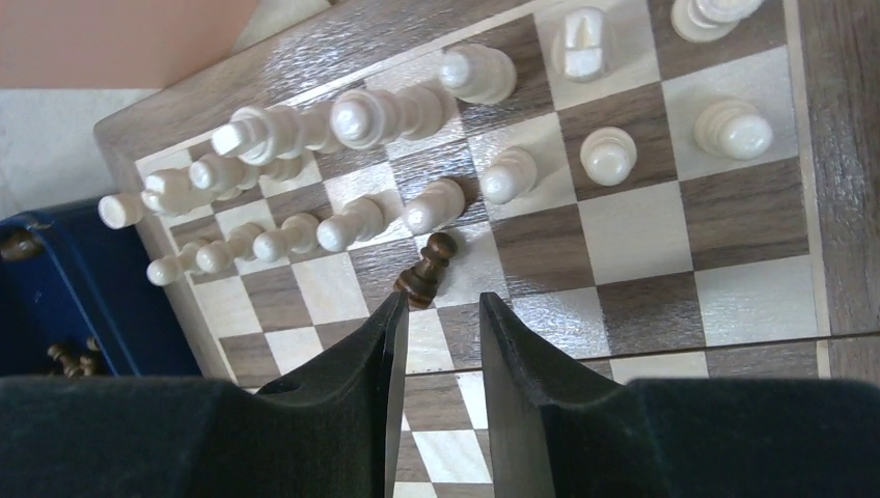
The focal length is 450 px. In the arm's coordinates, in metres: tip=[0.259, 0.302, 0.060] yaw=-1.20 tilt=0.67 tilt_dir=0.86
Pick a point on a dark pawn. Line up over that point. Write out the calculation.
Dark pawn: at (419, 279)
Going straight down, the gripper lands at: (465, 279)
Error right in the picture ≈ -0.013 m
Error up in the picture ≈ 0.002 m
Picture right, in the arm's axes = (cos(yaw), sin(yaw)) = (cos(-1.20), sin(-1.20)) = (0.362, -0.932)
Picture up, in the arm's axes = (-sin(yaw), cos(yaw)) = (0.932, 0.362)
Move = error right × picture right + error up × picture up = -0.013 × (0.362, -0.932) + 0.002 × (0.932, 0.362) = (-0.003, 0.013) m
New position = tip + move = (0.259, 0.302) + (-0.003, 0.013) = (0.256, 0.315) m
Distance to move = √((-0.003)² + 0.013²) = 0.013 m
Lined up to begin with (within 0.02 m)? 0.013 < 0.02, so yes
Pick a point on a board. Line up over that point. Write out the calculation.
Board: at (658, 270)
Going straight down, the gripper lands at: (465, 279)
Error right in the picture ≈ 0.065 m
Error up in the picture ≈ 0.010 m
Picture right, in the arm's axes = (cos(yaw), sin(yaw)) = (cos(-1.20), sin(-1.20)) = (0.362, -0.932)
Picture up, in the arm's axes = (-sin(yaw), cos(yaw)) = (0.932, 0.362)
Move = error right × picture right + error up × picture up = 0.065 × (0.362, -0.932) + 0.010 × (0.932, 0.362) = (0.033, -0.057) m
New position = tip + move = (0.259, 0.302) + (0.033, -0.057) = (0.292, 0.245) m
Distance to move = √(0.033² + (-0.057)²) = 0.066 m
Lined up to begin with (within 0.02 m)? 0.066 ≥ 0.02, so no
